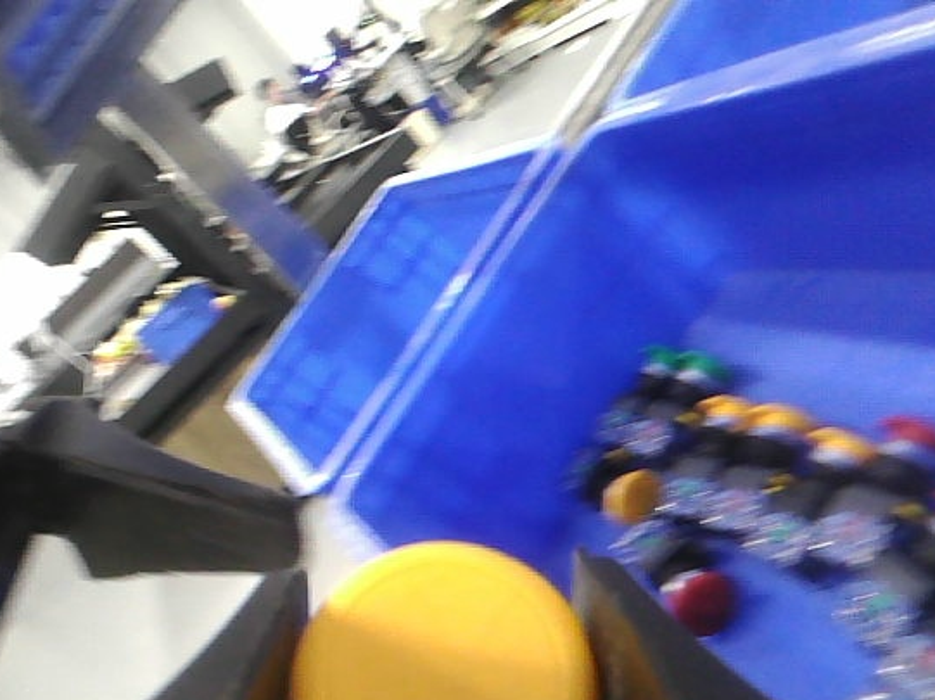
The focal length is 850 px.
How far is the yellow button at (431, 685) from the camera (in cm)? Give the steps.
True span ≈ 3.5 cm
Edges: (292, 685), (595, 685)
Span in the image = 595 − 292 = 303 px
Depth = focal length × true span / span in the image = 850 × 3.5 / 303 = 9.8 cm
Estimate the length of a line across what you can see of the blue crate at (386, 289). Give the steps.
True span ≈ 32.1 cm
Edges: (270, 458), (474, 164)
Span in the image = √((474 − 270)² + (458 − 164)²) = 358 px
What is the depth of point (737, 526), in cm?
46.4
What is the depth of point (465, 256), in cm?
99.8
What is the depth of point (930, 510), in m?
0.39
